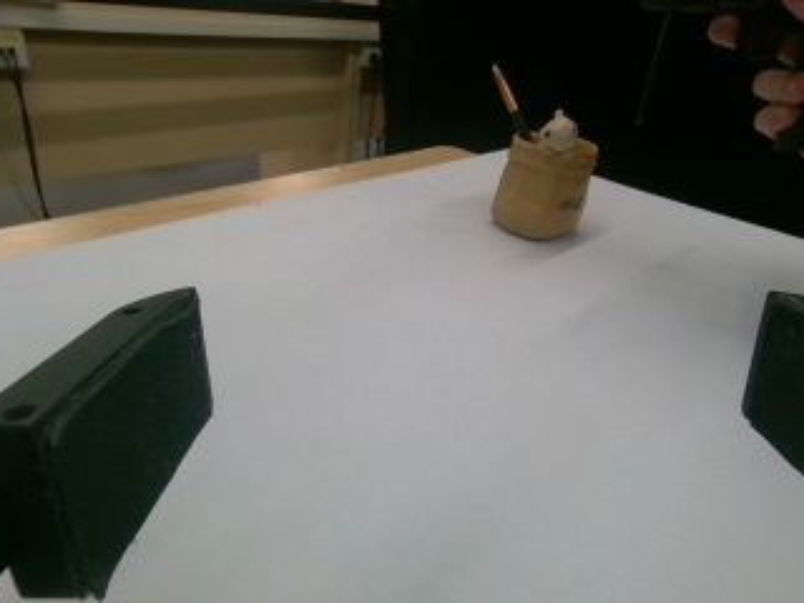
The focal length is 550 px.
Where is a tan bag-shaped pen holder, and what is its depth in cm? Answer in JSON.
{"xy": [538, 199], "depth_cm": 45.4}
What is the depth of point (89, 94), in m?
1.369
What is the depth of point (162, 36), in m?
1.433
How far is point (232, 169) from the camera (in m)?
2.413
